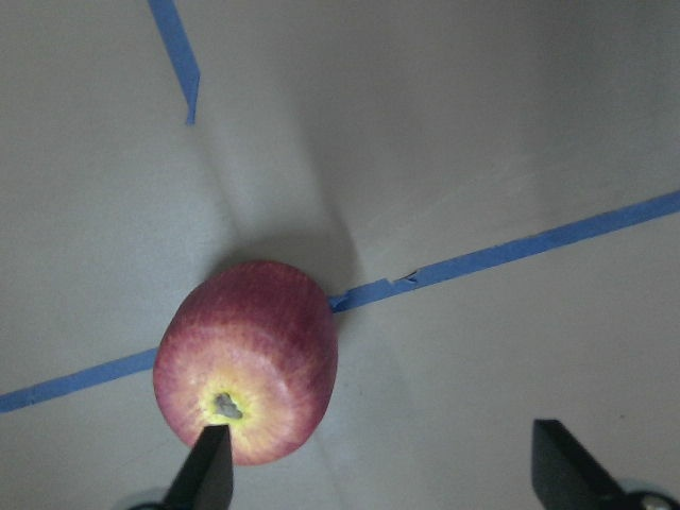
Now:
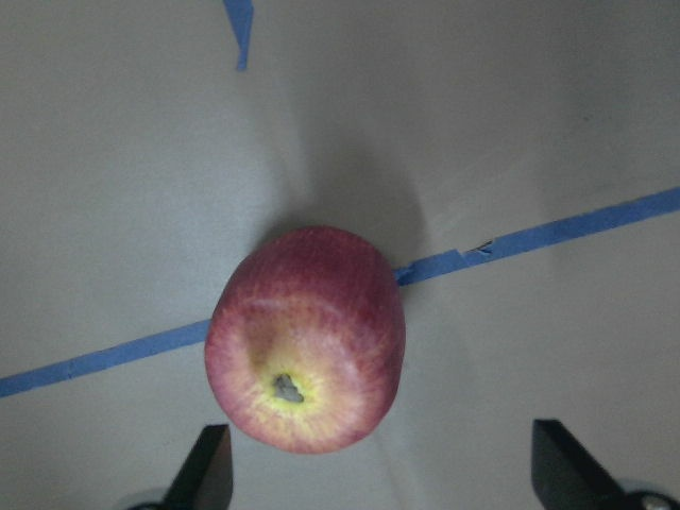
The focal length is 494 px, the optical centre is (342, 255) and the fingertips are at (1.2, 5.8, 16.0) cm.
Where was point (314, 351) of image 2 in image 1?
[248, 371]
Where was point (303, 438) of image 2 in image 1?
[242, 450]
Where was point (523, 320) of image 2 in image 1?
[449, 340]
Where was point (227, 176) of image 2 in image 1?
[179, 217]
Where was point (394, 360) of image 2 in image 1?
[323, 378]
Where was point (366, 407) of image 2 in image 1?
[296, 420]
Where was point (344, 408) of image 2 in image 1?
[277, 422]
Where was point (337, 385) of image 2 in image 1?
[270, 401]
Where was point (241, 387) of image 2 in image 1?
[186, 405]
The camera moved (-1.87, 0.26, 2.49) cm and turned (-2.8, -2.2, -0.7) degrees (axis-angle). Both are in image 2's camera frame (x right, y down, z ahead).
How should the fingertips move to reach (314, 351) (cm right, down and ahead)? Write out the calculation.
Match in image 1: (248, 371)
Lens distortion: small
With the camera's turn undone = (248, 371) rotated by (2.8, 2.2, 0.7) degrees = (267, 344)
Shift in x = 267 − 314 = -47 px
Pixels from centre = 267 − 342 = -75 px
Depth = (focal length × move right − pixels from centre × move ahead) / shift = (494 × (-1.87) − (-75) × 2.49) / (-47) = (-923.78 − (-186.75)) / (-47) = -737.03 / (-47) = 15.7 cm
Right of the camera = (x − centre x) × depth / focal length = (314 − 342) × 15.7 / 494 = -0.9 cm
Down from the camera = (y − centre y) × depth / focal length = (351 − 255) × 15.7 / 494 = 3.1 cm
From the fingertips = (right, down, depth) − fingertips = (-0.9, 3.1, 15.7) − (1.2, 5.8, 16.0) = (-2.1, -2.7, -0.3) cm
Is that point where the fingertips would close? no
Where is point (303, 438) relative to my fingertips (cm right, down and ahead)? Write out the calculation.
Match in image 1: (242, 450)
Lens distortion: small
With the camera's turn undone = (242, 450) rotated by (2.8, 2.2, 0.7) degrees = (261, 420)
Shift in x = 261 − 303 = -42 px
Pixels from centre = 261 − 342 = -81 px
Depth = (focal length × move right − pixels from centre × move ahead) / shift = (494 × (-1.87) − (-81) × 2.49) / (-42) = (-923.78 − (-201.69)) / (-42) = -722.09 / (-42) = 17.2 cm
Right of the camera = (x − centre x) × depth / focal length = (303 − 342) × 17.2 / 494 = -1.4 cm
Down from the camera = (y − centre y) × depth / focal length = (438 − 255) × 17.2 / 494 = 6.4 cm
From the fingertips = (right, down, depth) − fingertips = (-1.4, 6.4, 17.2) − (1.2, 5.8, 16.0) = (-2.6, 0.6, 1.2) cm
Is that point where the fingertips would close? maybe
